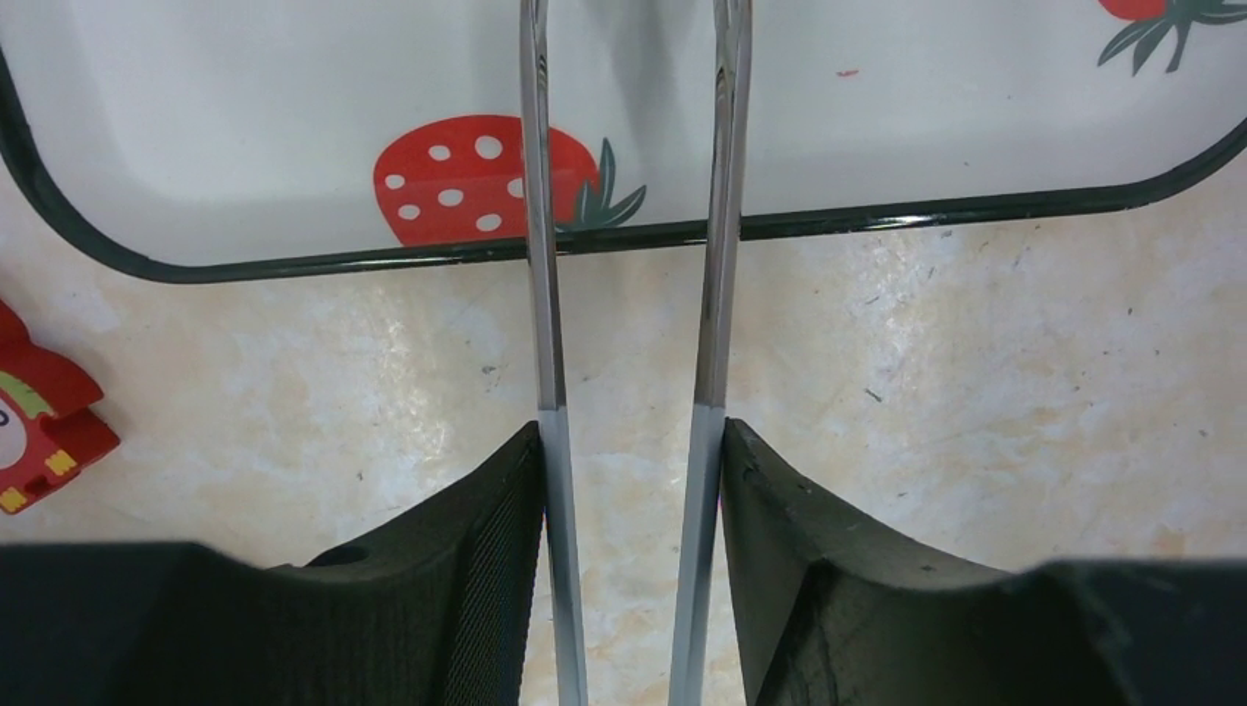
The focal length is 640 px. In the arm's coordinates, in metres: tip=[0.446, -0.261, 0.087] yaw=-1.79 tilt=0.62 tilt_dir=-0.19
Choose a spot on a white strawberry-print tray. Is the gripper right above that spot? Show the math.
White strawberry-print tray: at (249, 138)
Spot straight below the gripper: (637, 364)
Gap right in the image ≈ -0.116 m
Gap up in the image ≈ 0.070 m
Image right, in the arm's axes = (cos(yaw), sin(yaw)) = (cos(-1.79), sin(-1.79)) = (-0.217, -0.976)
Image up, in the arm's axes = (-sin(yaw), cos(yaw)) = (0.976, -0.217)
Move = gap right · image right + gap up · image up = -0.116 · (-0.217, -0.976) + 0.070 · (0.976, -0.217) = (0.093, 0.098) m
Goal = tip + move = (0.446, -0.261) + (0.093, 0.098) = (0.539, -0.163) m
Distance to move = √(0.093² + 0.098²) = 0.135 m
Lined up (within 0.02 m)? 0.135 ≥ 0.02, so no
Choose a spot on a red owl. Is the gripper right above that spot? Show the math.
Red owl: at (53, 437)
Spot straight below the gripper: (637, 364)
Gap right in the image ≈ -0.191 m
Gap up in the image ≈ -0.023 m
Image right, in the arm's axes = (cos(yaw), sin(yaw)) = (cos(-1.79), sin(-1.79)) = (-0.217, -0.976)
Image up, in the arm's axes = (-sin(yaw), cos(yaw)) = (0.976, -0.217)
Move = gap right · image right + gap up · image up = -0.191 · (-0.217, -0.976) + (-0.023) · (0.976, -0.217) = (0.019, 0.191) m
Goal = tip + move = (0.446, -0.261) + (0.019, 0.191) = (0.465, -0.070) m
Distance to move = √(0.019² + 0.191²) = 0.192 m
Lined up (within 0.02 m)? 0.192 ≥ 0.02, so no
